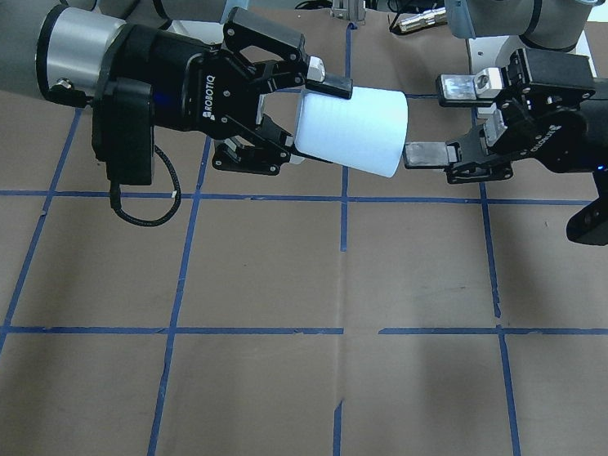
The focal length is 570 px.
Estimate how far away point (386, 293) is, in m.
0.886
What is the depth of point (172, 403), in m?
0.793
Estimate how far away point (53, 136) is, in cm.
99.7
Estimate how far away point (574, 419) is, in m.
0.804
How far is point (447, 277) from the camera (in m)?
0.905
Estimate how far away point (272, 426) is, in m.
0.777
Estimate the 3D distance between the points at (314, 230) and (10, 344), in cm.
47.0
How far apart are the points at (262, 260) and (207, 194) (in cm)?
16.2
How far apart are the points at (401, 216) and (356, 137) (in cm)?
49.9
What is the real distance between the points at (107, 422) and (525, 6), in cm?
89.3
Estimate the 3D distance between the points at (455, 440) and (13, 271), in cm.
70.7
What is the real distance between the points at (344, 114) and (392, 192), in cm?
53.3
